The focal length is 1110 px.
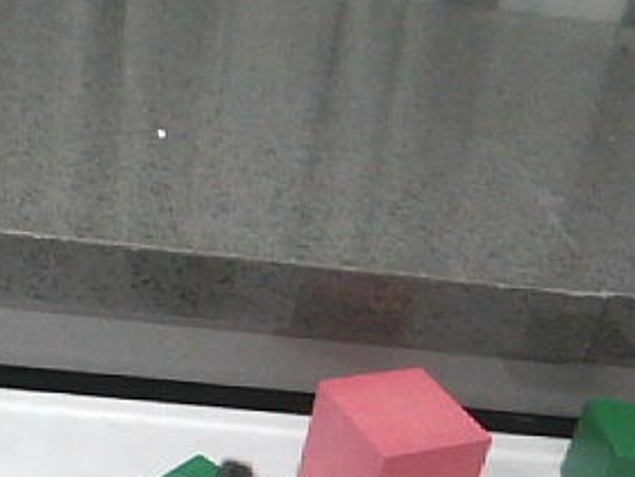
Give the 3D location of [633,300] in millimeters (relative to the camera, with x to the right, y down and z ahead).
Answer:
(163, 33, 600)

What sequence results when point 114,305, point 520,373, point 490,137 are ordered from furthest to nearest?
point 490,137 → point 520,373 → point 114,305

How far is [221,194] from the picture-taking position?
2.055 ft

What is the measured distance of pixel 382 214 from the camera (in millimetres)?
644

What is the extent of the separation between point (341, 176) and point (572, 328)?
169 mm

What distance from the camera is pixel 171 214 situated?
1.943ft

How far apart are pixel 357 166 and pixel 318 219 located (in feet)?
0.306

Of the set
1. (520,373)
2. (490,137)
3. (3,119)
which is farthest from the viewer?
(490,137)

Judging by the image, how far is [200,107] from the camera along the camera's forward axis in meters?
0.756

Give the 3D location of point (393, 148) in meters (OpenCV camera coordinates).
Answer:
(0.049, -0.059, 0.747)

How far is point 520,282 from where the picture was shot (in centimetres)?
59.1

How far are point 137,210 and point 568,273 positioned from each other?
0.764 feet

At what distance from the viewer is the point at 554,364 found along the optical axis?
0.616 metres

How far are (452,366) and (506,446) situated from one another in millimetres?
61

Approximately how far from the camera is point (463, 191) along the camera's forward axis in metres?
0.696

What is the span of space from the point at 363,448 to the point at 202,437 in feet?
0.356

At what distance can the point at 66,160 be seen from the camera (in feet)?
2.078

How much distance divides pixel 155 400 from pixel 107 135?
0.173 m

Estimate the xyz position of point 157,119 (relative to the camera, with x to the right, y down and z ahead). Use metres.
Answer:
(-0.104, -0.078, 0.723)

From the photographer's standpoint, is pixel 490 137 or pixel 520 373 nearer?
pixel 520 373

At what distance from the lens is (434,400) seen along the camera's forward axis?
0.545m

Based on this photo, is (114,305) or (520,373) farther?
(520,373)
